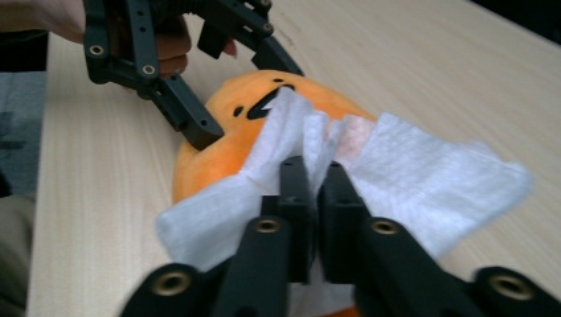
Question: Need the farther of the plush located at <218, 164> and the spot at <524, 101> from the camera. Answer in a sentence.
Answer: The spot at <524, 101> lies farther out.

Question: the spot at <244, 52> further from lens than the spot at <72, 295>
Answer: Yes.

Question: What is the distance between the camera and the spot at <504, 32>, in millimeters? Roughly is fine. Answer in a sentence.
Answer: It's about 402 mm away.

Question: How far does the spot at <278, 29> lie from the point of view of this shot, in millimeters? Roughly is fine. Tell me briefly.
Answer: Somewhere near 371 mm.

